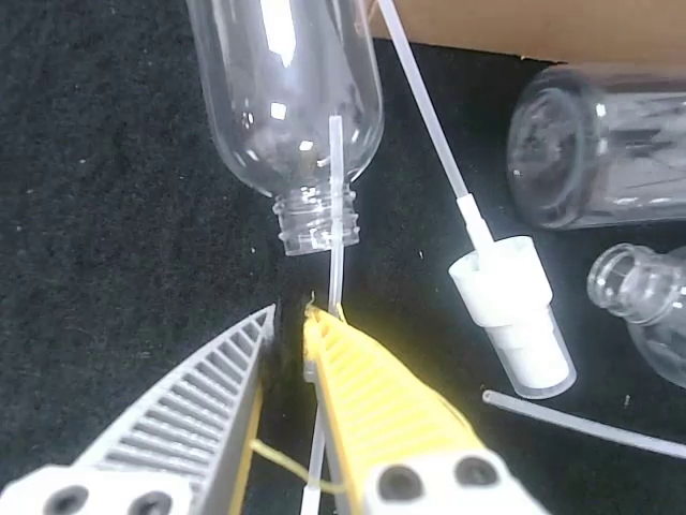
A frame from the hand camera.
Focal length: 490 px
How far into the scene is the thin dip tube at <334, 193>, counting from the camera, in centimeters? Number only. 11
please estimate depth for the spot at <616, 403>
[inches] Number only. 6
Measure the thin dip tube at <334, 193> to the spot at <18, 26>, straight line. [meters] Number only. 0.11
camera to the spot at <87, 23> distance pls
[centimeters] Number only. 15
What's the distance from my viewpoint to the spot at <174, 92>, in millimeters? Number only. 149
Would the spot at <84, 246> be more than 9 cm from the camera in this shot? yes
